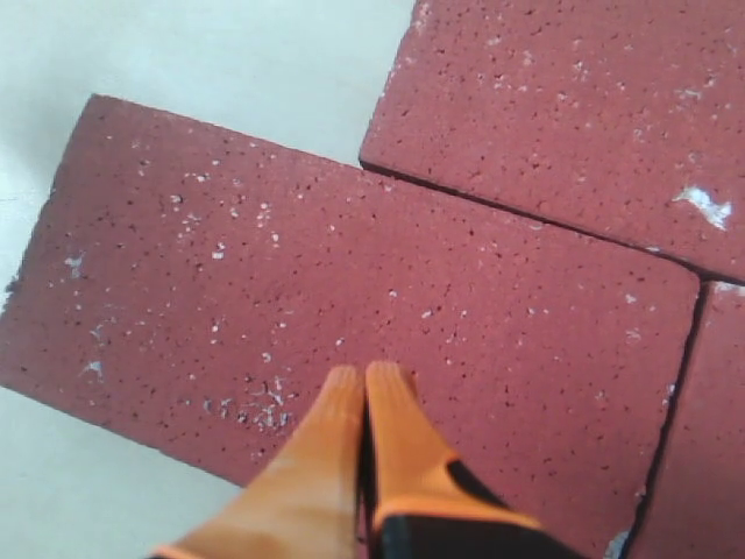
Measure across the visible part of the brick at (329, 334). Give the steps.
Actual size ≈ 23.2 cm
Endpoints: (29, 247), (658, 431)
Size in pixels = sqrt((658 - 29)^2 + (431 - 247)^2) = 655 px
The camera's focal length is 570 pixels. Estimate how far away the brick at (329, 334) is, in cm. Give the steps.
Distance = focal length * actual size / size in pixels = 570 * 23.2 / 655 = 20.2 cm
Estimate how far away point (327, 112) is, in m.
0.265
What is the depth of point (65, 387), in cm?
21.1
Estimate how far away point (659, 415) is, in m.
0.183
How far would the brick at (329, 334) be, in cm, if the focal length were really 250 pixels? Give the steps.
Distance = focal length * actual size / size in pixels = 250 * 23.2 / 655 = 8.9 cm
